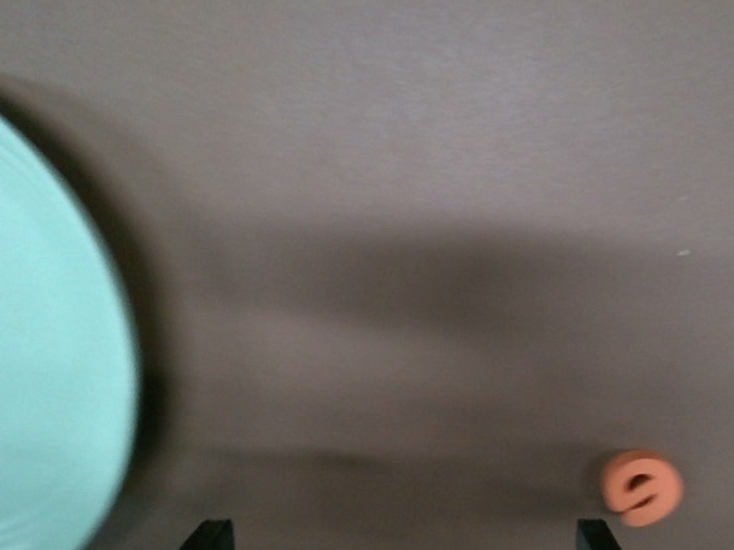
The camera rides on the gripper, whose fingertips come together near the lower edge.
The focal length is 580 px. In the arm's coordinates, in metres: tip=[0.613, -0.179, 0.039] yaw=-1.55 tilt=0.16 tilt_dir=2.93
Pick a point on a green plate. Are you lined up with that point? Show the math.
Green plate: pixel (48, 352)
Spot straight below the gripper: (419, 454)
Gap right in the image ≈ -0.125 m
Gap up in the image ≈ 0.043 m
Image right, in the arm's axes = (cos(yaw), sin(yaw)) = (cos(-1.55), sin(-1.55)) = (0.021, -1.000)
Image up, in the arm's axes = (-sin(yaw), cos(yaw)) = (1.000, 0.021)
Move = gap right * image right + gap up * image up = -0.125 * (0.021, -1.000) + 0.043 * (1.000, 0.021) = (0.040, 0.126) m
New position = tip + move = (0.613, -0.179) + (0.040, 0.126) = (0.653, -0.053) m
Length of the move = sqrt(0.040^2 + 0.126^2) = 0.132 m
Lined up (within 0.02 m)? 0.132 >= 0.02, so no
